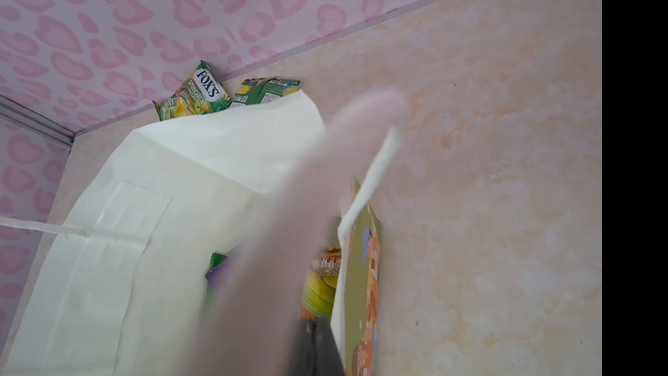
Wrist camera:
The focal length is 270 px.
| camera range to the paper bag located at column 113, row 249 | 193mm |
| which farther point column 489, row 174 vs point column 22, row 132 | Point column 22, row 132 |
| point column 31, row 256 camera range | 700mm |
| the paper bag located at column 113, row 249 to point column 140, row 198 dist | 36mm |
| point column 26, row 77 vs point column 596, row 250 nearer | Point column 596, row 250 |
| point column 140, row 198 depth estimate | 197mm |
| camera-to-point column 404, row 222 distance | 343mm |
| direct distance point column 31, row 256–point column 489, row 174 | 983mm |
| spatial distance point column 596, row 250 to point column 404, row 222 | 183mm |
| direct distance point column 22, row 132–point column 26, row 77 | 172mm |
